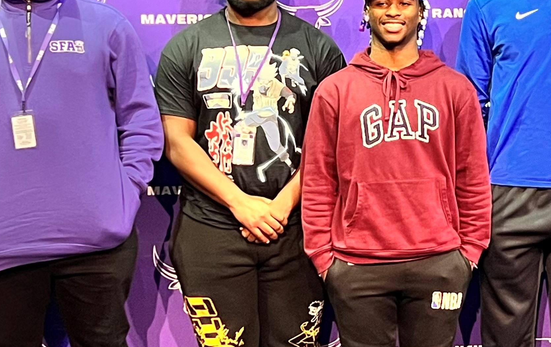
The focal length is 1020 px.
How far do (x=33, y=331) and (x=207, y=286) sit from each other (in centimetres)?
53

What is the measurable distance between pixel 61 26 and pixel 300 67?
71 centimetres

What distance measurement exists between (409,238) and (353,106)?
1.38 ft

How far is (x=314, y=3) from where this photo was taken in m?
3.43

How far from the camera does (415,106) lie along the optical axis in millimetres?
2977

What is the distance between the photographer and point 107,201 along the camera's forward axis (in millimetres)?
3073

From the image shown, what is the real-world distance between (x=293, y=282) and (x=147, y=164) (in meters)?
0.57

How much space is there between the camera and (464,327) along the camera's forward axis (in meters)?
3.44

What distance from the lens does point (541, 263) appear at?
3.13 m

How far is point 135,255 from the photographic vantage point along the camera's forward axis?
322 cm

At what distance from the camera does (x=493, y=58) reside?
315cm

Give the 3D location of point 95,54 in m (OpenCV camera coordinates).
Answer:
(-0.53, -0.36, 3.12)

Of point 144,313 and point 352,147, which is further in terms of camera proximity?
point 144,313

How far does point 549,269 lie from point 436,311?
0.57m

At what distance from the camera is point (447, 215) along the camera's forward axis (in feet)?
9.84

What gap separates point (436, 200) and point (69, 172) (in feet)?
3.52

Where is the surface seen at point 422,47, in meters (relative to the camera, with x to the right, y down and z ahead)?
(0.49, -0.42, 3.39)

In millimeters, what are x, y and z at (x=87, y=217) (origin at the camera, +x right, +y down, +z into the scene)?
(-539, 129, 3050)

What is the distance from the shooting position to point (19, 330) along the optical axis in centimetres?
315
